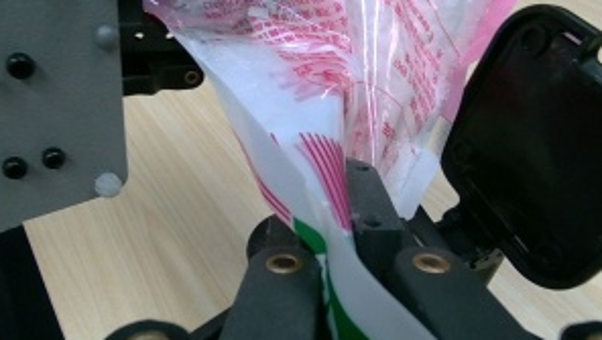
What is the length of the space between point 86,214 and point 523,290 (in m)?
0.26

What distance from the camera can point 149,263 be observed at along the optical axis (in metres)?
0.26

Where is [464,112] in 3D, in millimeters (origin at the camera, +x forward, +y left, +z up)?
(164, -61, 21)

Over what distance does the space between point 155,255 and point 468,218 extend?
17.9cm

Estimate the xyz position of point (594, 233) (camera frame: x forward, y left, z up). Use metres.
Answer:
(0.129, -0.085, -0.018)

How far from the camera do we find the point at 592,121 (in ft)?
0.41

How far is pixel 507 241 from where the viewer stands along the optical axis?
0.514ft

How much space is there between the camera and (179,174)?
30.1cm

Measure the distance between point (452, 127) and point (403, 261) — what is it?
0.11 m

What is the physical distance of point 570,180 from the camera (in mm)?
133

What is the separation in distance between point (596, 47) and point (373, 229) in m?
0.09

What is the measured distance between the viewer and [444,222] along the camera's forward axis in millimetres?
174

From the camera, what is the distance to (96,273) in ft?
0.83

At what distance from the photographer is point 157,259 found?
0.26 meters

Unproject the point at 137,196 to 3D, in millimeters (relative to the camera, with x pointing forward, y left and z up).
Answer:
(289, 108, -17)

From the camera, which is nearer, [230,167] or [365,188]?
[365,188]

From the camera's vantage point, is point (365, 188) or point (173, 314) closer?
point (365, 188)

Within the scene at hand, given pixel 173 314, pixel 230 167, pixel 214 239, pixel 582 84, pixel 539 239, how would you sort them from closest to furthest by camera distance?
pixel 582 84 < pixel 539 239 < pixel 173 314 < pixel 214 239 < pixel 230 167

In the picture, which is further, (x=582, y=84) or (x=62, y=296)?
(x=62, y=296)

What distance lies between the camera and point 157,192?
29.2 centimetres

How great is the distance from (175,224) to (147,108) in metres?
0.12

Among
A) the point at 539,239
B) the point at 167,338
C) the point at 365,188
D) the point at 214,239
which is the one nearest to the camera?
the point at 167,338
